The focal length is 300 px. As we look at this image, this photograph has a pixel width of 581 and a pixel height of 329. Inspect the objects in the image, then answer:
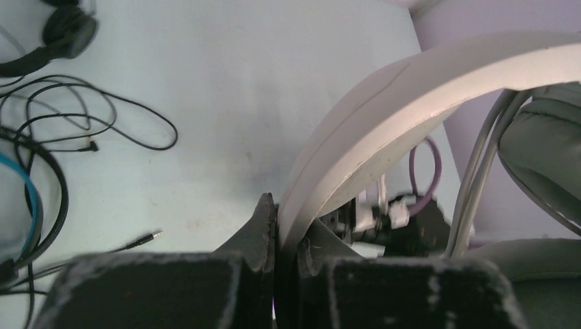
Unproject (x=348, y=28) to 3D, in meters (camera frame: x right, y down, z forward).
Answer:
(0.139, -0.341, 0.731)

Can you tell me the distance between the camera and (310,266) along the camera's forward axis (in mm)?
65

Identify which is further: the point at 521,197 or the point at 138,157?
the point at 521,197

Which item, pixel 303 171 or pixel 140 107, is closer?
pixel 303 171

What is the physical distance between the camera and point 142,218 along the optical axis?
0.40m

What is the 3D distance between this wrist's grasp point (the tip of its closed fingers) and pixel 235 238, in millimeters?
63

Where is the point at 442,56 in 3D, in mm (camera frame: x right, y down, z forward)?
(44, -32, 85)

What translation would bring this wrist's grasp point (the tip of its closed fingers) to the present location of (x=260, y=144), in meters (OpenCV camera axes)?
(-0.054, -0.054, 0.376)

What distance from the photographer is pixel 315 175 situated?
0.09 metres

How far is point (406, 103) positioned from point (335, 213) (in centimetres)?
28.9

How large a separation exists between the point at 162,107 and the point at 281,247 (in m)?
0.43

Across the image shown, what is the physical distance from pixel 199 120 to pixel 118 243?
0.706ft

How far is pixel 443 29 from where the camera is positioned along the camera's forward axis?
85.9 cm

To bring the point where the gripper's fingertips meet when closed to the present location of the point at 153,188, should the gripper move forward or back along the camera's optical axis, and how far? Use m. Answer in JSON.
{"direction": "forward", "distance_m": 0.272}

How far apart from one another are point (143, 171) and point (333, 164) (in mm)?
406

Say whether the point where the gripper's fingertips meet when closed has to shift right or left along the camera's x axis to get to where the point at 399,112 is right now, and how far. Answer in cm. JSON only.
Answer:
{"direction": "right", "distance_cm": 3.0}

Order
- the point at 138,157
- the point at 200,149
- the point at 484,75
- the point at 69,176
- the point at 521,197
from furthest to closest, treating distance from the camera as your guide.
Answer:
the point at 521,197, the point at 200,149, the point at 138,157, the point at 69,176, the point at 484,75

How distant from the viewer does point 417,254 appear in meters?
0.38

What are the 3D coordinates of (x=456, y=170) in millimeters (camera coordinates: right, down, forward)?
(458, 14, 818)

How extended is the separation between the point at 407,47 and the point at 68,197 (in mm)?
863

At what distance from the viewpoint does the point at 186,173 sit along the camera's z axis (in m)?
0.45

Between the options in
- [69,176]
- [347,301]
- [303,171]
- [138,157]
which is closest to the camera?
[347,301]

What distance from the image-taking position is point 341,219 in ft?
1.16

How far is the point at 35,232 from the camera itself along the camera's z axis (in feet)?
1.06

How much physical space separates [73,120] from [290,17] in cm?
46.6

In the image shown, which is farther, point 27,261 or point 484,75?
point 27,261

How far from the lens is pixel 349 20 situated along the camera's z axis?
74.2 centimetres
